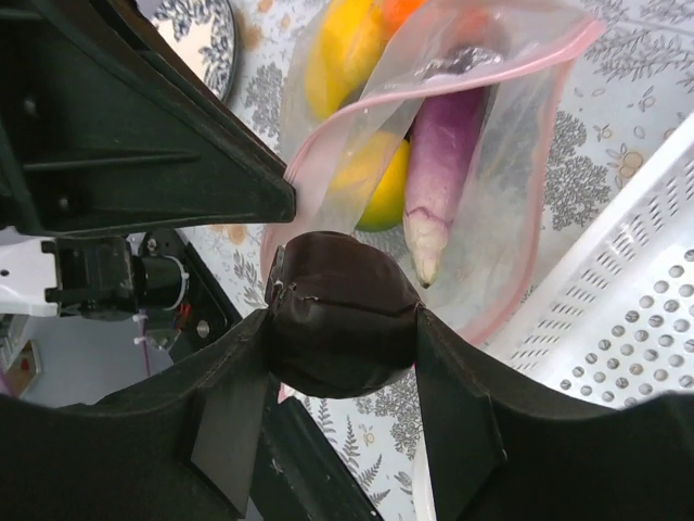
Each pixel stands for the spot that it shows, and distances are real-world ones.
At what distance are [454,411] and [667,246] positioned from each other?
23.5 cm

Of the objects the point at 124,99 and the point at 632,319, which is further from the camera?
the point at 632,319

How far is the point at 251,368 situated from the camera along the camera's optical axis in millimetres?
114

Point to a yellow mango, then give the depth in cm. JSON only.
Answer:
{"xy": [342, 54], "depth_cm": 32.4}

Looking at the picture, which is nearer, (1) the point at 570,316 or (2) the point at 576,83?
(1) the point at 570,316

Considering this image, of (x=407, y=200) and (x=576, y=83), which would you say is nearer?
(x=407, y=200)

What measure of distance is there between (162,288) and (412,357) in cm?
40.8

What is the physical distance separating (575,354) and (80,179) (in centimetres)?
28.7

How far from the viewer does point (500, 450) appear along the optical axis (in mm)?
65

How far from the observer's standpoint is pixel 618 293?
263mm

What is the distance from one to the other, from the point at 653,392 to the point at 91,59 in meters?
0.317

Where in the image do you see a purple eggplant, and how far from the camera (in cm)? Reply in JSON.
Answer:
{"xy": [445, 152], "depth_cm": 25.2}

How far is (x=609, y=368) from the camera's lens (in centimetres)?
26.5

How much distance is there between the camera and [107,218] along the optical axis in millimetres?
141

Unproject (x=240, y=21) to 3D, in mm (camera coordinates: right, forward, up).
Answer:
(-126, 496, 287)

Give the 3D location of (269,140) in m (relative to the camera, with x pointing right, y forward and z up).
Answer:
(-0.083, 0.455, 0.133)

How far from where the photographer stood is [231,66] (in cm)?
47.9

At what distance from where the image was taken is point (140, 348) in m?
0.569

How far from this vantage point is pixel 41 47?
0.116m
